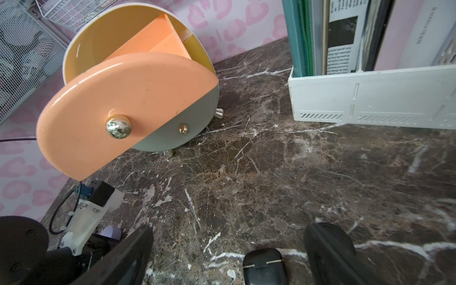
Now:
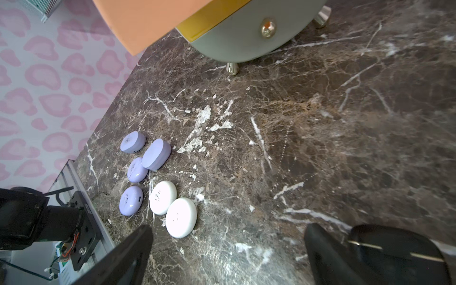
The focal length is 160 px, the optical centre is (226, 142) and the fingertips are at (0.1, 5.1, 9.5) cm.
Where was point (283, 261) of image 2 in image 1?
out of view
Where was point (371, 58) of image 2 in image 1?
[247, 138]
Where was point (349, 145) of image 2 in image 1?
[242, 198]
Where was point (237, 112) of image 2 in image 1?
[175, 186]
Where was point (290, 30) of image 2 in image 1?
[200, 126]
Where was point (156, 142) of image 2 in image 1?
[106, 229]
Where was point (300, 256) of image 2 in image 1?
out of view
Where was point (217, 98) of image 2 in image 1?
[159, 176]
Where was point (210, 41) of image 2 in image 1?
[146, 142]
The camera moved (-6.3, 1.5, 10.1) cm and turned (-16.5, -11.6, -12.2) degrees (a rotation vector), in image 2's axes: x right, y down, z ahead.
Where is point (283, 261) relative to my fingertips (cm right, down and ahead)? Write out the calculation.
In image 1: out of view, so can't triangulate
Depth ~ 16.3 cm
Right of the camera ~ 5.9 cm
Down from the camera ~ 11.3 cm
Offset = (right, down, depth) - fingertips = (5.9, 11.3, 16.3) - (0.1, 5.1, 9.5) = (5.8, 6.2, 6.8) cm
Would closing now pinch that exact spot? no
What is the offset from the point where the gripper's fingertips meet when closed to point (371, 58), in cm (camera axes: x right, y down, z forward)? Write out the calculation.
In image 1: (247, 138)
Lens distortion: small
With the camera's turn undone = (247, 138) rotated by (16.5, 11.6, 12.2) degrees = (289, 98)
Shift in x = 289 - 371 = -82 px
Pixels from centre = 289 - 226 = 63 px
Depth = (focal length * move right - pixels from centre * move ahead) / shift = (160 * (-6.3) - 63 * 10.1) / (-82) = (-1008 - 636.3) / (-82) = -1644.3 / (-82) = 20.1 cm
Right of the camera ~ 18.3 cm
Down from the camera ~ -10.0 cm
Offset = (right, down, depth) - fingertips = (18.3, -10.0, 20.1) - (0.1, 5.1, 9.5) = (18.2, -15.1, 10.6) cm
Would closing now pinch that exact spot? no
